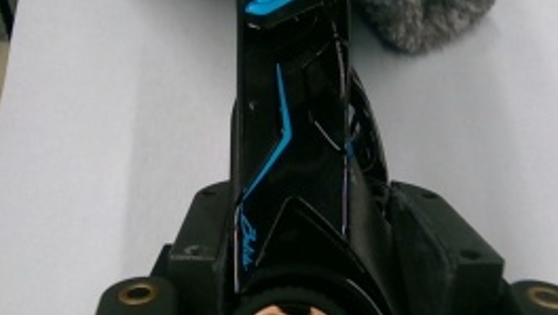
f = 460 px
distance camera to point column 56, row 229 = 14 centimetres
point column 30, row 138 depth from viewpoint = 16 centimetres
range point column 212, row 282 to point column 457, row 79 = 14 centimetres
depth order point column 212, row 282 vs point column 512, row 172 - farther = point column 512, row 172
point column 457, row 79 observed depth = 17 centimetres
